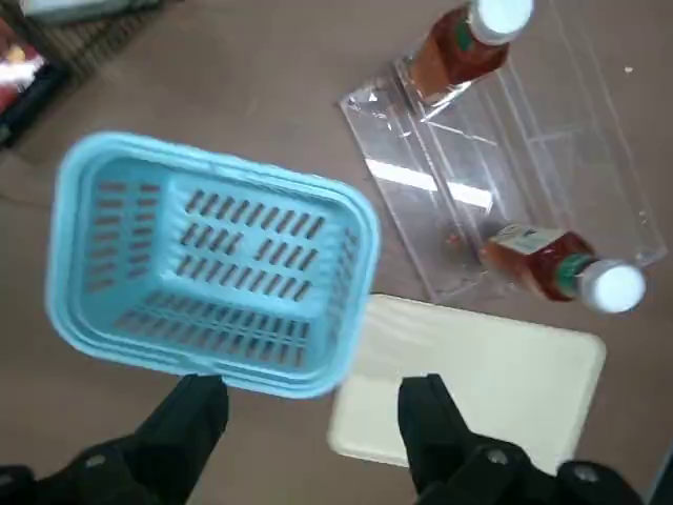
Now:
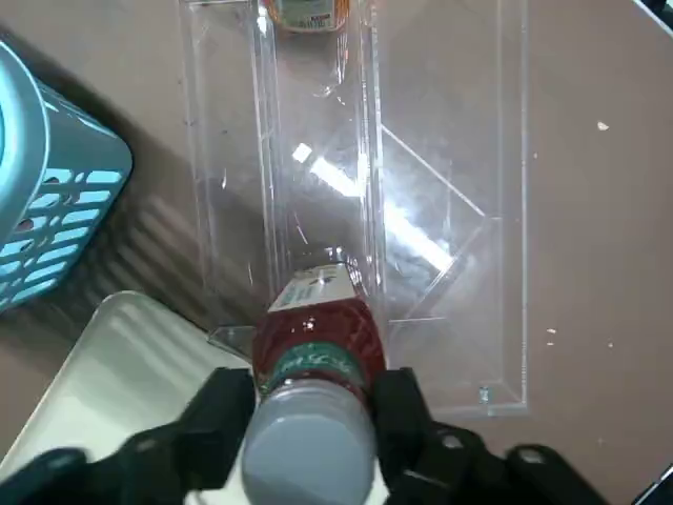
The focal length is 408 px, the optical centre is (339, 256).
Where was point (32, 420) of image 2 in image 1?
[338, 398]
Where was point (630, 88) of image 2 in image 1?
[638, 37]
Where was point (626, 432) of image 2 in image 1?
out of view
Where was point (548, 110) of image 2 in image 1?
[588, 75]
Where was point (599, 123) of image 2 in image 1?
[627, 68]
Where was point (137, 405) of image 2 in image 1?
[399, 364]
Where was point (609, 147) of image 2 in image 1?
[637, 81]
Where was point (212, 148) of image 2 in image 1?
[388, 188]
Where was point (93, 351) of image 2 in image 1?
[360, 342]
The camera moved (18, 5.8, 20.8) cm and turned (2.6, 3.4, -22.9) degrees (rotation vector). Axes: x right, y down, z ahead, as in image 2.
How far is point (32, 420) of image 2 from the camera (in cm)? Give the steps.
In image 1: (338, 398)
Lens distortion: small
Corrected for the turn = (338, 398) rotated by (-2.6, -3.4, 22.9) degrees = (254, 403)
Parallax in x = 254 - 32 = 222 px
Pixels from centre = 254 - 339 = -85 px
Depth = (focal length * move right - pixels from centre * move ahead) / parallax = (408 * 18 - (-85) * 20.8) / 222 = (7344 - (-1768)) / 222 = 9112 / 222 = 41.0 cm
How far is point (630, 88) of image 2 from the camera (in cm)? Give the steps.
In image 1: (638, 37)
Lens distortion: small
Corrected for the turn = (638, 37) rotated by (-2.6, -3.4, 22.9) degrees = (652, 189)
Parallax in y = 189 - 88 = 101 px
Pixels from centre = 189 - 256 = -67 px
Depth = (focal length * move down - pixels from centre * move ahead) / parallax = (408 * 5.8 - (-67) * 20.8) / 101 = (2366.4 - (-1393.6)) / 101 = 3760 / 101 = 37.2 cm
